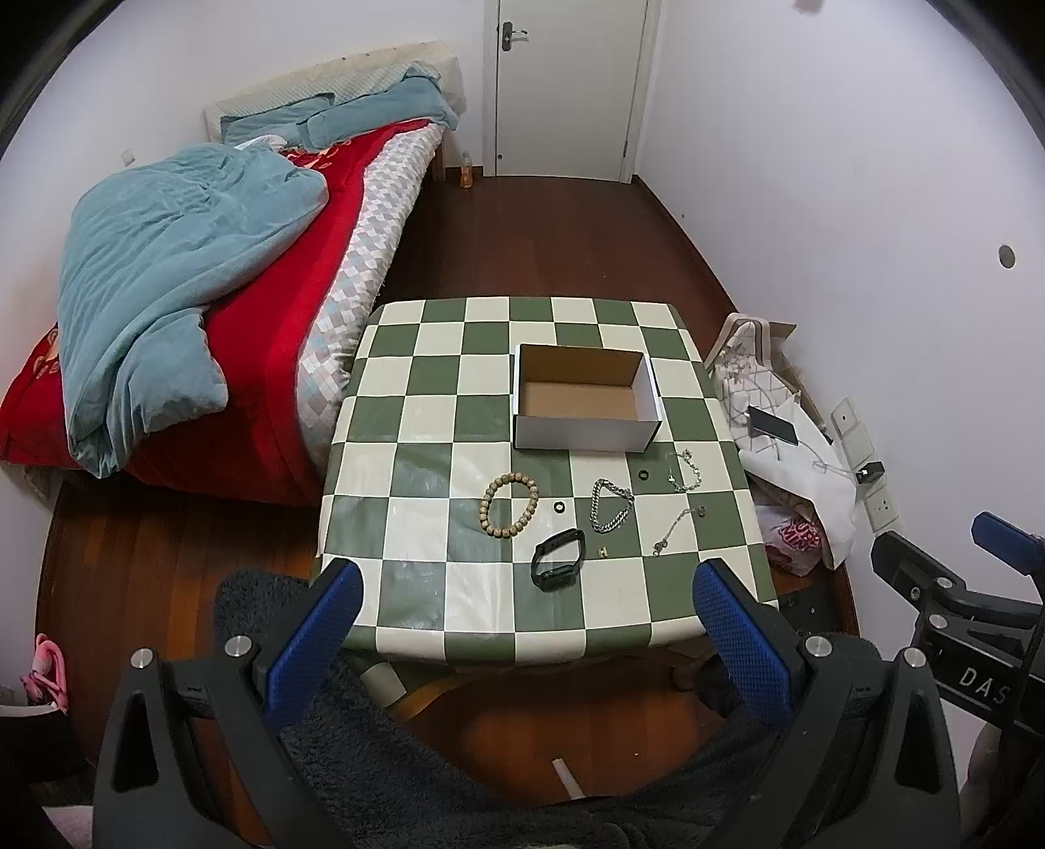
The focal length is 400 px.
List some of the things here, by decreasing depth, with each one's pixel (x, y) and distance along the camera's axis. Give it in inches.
1. black smartphone: [760, 421], 34.3 in
2. white plastic bag: [793, 542], 29.9 in
3. white cardboard box: [563, 398], 22.5 in

